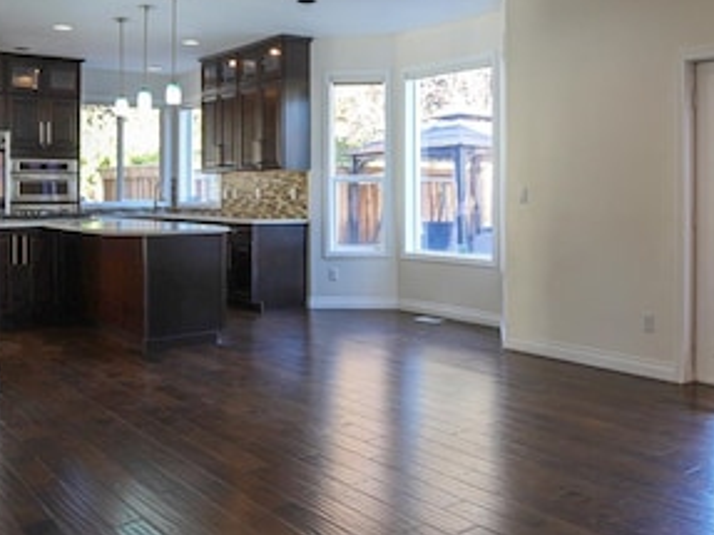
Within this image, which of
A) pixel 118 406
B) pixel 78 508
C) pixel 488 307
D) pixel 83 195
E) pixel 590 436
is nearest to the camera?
pixel 78 508

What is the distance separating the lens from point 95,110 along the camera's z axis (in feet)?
35.9

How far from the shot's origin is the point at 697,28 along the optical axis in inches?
183

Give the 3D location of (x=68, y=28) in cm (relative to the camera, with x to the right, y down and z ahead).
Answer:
(-283, -237, 770)

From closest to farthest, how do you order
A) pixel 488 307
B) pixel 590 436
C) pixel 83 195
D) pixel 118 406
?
1. pixel 590 436
2. pixel 118 406
3. pixel 488 307
4. pixel 83 195

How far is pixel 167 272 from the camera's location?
6085mm

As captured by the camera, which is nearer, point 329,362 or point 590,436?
point 590,436

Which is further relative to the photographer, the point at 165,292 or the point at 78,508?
the point at 165,292

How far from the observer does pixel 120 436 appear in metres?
4.07

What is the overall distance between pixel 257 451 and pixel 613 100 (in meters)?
3.27

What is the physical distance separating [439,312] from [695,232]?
3.17m

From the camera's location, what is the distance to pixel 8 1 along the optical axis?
6.55 meters

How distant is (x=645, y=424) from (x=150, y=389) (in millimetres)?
2928

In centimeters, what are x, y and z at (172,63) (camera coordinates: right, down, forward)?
(-237, -267, 1010)

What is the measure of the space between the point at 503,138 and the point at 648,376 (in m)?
2.38

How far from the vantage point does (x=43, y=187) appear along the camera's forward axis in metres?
9.27

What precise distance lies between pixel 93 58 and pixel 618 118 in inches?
271

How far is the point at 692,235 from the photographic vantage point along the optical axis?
4895 mm

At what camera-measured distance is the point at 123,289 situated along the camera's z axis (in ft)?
21.1

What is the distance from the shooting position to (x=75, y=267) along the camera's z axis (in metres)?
7.43

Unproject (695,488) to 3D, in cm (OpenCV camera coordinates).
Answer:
(139, 90, 324)

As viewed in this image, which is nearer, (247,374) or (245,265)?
(247,374)

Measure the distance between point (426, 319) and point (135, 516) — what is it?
15.2 ft
